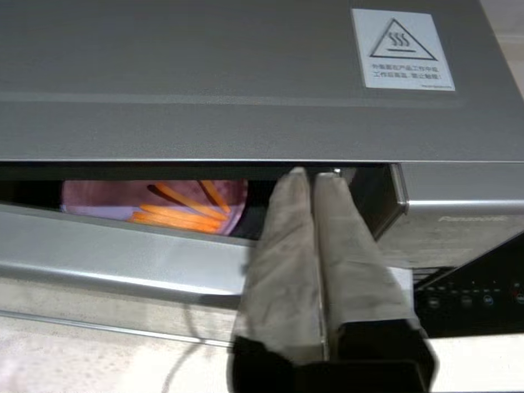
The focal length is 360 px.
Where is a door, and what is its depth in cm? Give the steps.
Location: (87, 249)
Opposite edges: (75, 286), (84, 223)
Apparent size = sqrt((84 - 75)**2 + (286 - 223)**2) = 64 px
Actual size ~ 3.3 cm
Depth = focal length * actual size / apparent size = 360 * 3.3 / 64 = 18.6 cm
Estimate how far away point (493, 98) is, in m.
0.24
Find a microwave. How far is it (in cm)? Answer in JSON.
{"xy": [198, 83], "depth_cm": 23.2}
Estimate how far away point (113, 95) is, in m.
0.22
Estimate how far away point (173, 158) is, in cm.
20.5
